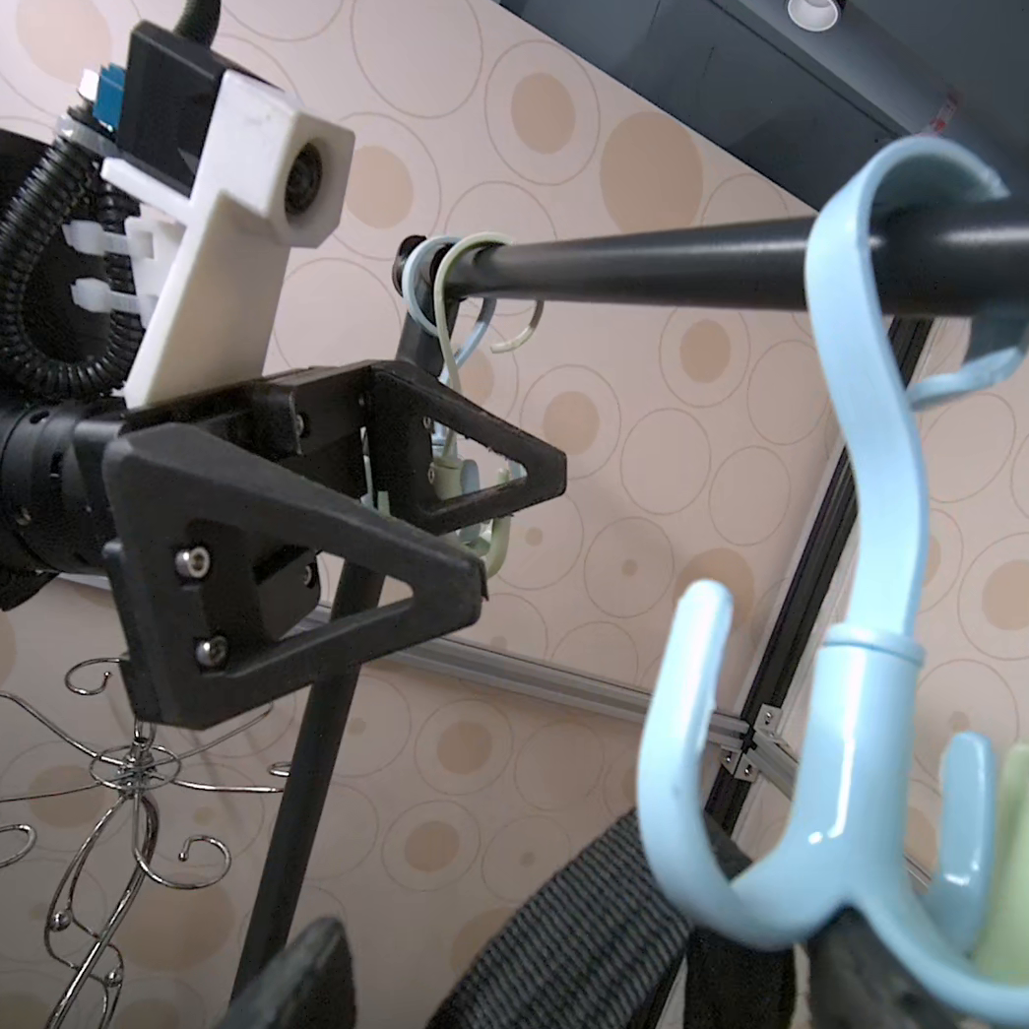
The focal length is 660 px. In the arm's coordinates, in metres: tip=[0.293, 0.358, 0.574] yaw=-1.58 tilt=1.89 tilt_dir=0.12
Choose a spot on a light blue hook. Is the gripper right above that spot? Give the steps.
Light blue hook: at (835, 865)
Spot straight below the gripper: (583, 944)
Error right in the picture ≈ 0.025 m
Error up in the picture ≈ -0.006 m (as if seen from straight overhead; perspective puts the point's pixel above the landing spot)
Picture right, in the arm's axes = (cos(yaw), sin(yaw)) = (cos(-1.58), sin(-1.58)) = (-0.009, -1.000)
Picture up, in the arm's axes = (-sin(yaw), cos(yaw)) = (1.000, -0.009)
Move = error right * picture right + error up * picture up = 0.025 * (-0.009, -1.000) + (-0.006) * (1.000, -0.009) = (-0.006, -0.025) m
Target = tip + move = (0.293, 0.358) + (-0.006, -0.025) = (0.287, 0.333) m
Distance to move = sqrt((-0.006)^2 + (-0.025)^2) = 0.026 m
Lined up (within 0.02 m)? 0.026 >= 0.02, so no
